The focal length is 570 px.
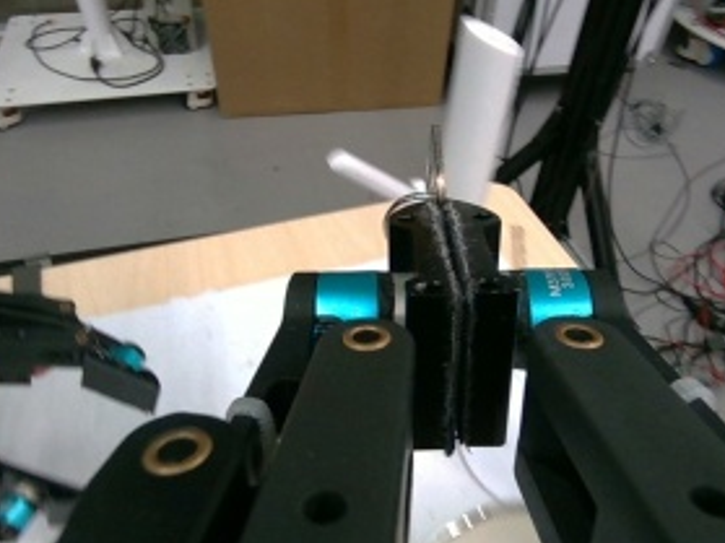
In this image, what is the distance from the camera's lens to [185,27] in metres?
1.998

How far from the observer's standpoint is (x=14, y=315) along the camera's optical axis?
28.5 cm

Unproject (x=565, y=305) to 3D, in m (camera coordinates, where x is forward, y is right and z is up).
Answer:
(0.090, 0.033, -0.006)

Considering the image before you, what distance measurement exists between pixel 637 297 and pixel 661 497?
1.488 m

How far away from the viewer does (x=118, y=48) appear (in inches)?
77.10

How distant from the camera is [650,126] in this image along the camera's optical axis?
1.969 m

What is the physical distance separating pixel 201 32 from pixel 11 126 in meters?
0.700

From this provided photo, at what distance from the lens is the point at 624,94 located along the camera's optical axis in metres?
2.152

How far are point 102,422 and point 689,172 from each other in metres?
1.927

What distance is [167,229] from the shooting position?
151.8 centimetres

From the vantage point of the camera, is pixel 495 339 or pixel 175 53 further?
pixel 175 53

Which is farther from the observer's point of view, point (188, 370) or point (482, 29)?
point (188, 370)

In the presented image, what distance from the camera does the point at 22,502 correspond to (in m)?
0.228

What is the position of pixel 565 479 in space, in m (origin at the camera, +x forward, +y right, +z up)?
(0.075, 0.028, -0.029)

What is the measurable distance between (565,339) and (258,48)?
6.110 feet

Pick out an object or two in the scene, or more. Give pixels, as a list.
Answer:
- short white peg (365,172)

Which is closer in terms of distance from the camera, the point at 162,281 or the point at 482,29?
the point at 482,29

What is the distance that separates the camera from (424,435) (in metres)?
0.096
